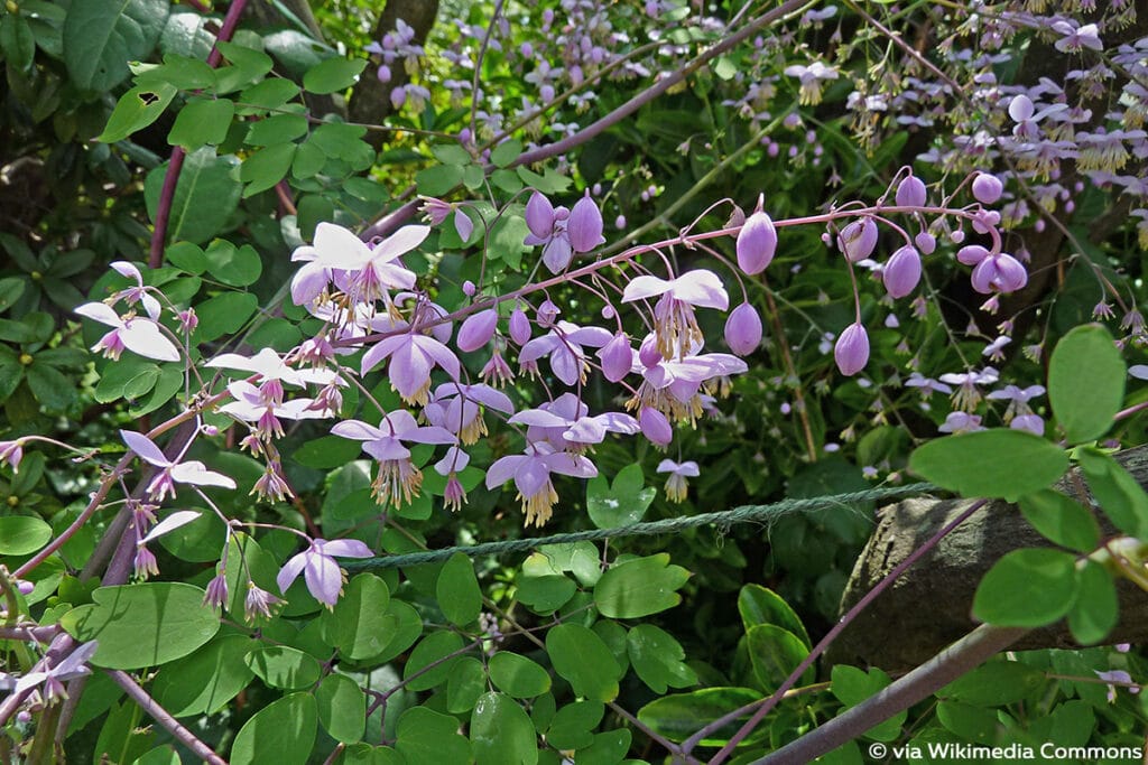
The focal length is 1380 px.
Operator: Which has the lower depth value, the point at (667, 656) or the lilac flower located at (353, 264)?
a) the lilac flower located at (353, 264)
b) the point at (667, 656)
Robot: a)
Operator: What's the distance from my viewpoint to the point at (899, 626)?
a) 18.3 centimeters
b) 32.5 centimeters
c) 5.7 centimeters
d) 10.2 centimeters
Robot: b)
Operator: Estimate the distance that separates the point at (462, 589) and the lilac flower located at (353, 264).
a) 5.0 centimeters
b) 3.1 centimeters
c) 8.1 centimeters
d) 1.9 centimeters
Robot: c)
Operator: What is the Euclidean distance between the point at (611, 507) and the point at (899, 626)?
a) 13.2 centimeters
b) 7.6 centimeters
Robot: b)
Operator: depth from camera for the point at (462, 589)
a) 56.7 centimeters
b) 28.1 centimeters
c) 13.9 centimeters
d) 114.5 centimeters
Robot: b)
